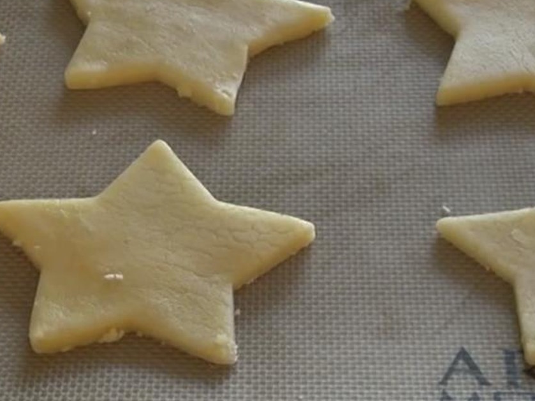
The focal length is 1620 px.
Prompt: depth from camera for the star-shaped cookie dough at pixel x=145, y=259
[inches] Answer in a sentence.
Response: By my estimate, the star-shaped cookie dough at pixel x=145, y=259 is 19.5 in from the camera.

